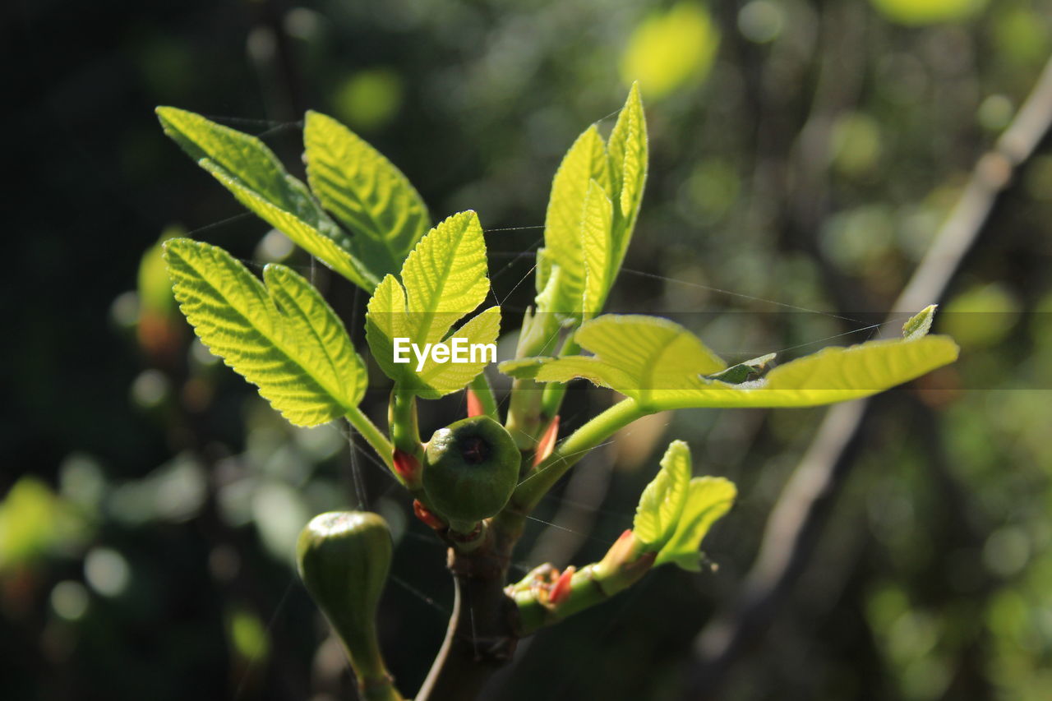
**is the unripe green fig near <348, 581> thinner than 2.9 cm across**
yep

